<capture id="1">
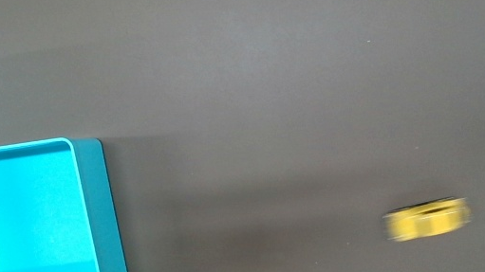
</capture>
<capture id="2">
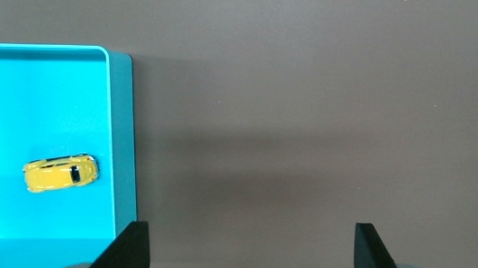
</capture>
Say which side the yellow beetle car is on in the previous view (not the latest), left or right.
right
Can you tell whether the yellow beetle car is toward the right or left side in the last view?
left
